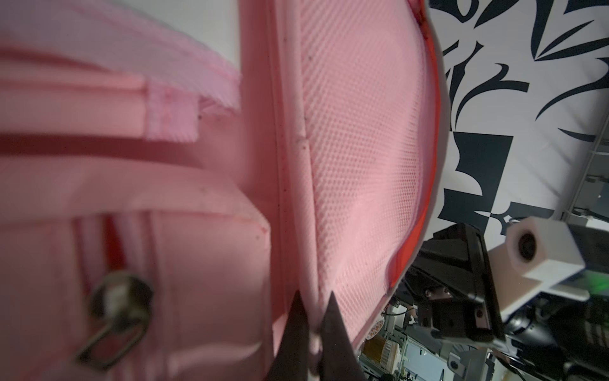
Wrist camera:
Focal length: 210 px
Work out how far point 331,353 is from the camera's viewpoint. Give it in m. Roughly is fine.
0.06 meters

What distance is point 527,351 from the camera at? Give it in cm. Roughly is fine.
22 centimeters

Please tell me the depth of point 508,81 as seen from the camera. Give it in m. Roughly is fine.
0.53 meters

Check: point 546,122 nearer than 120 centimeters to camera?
Yes

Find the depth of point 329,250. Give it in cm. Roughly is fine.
7 centimeters

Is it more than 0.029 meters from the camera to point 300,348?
Yes

